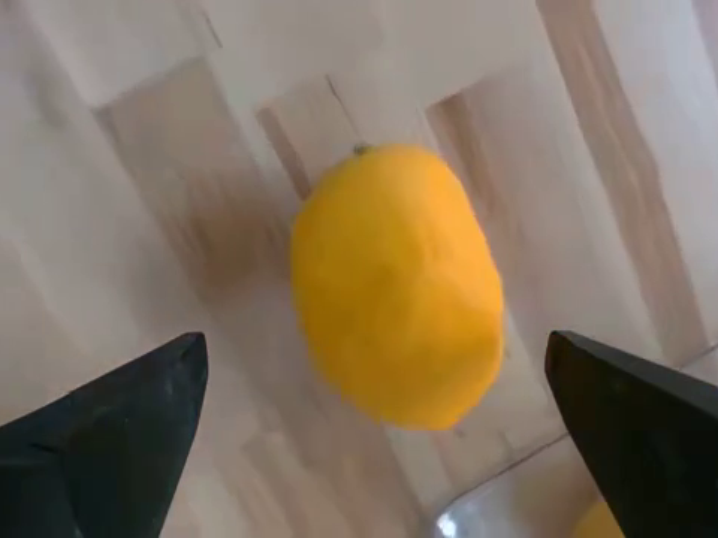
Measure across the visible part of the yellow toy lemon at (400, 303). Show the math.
Physical span ~ 7.9 cm
Opposite edges: (347, 158), (445, 426)
Apparent span = sqrt((445 - 347)**2 + (426 - 158)**2) = 285 px
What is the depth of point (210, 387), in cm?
16.8
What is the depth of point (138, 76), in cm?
14.6
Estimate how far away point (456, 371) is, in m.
0.123
